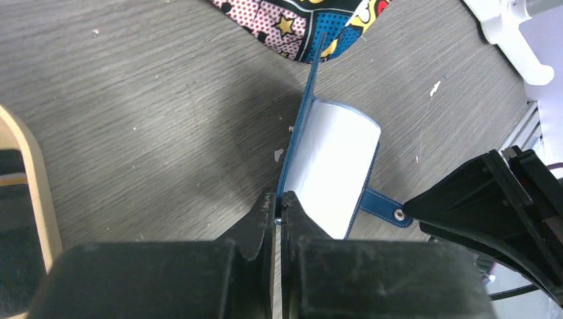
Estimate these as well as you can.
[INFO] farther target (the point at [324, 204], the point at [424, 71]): The point at [424, 71]
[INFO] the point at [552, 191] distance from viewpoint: 17.4 centimeters
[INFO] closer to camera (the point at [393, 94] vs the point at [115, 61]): The point at [115, 61]
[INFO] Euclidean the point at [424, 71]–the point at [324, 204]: 22.8 centimeters
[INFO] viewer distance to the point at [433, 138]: 33.6 centimeters
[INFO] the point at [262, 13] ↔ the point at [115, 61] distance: 9.5 centimeters
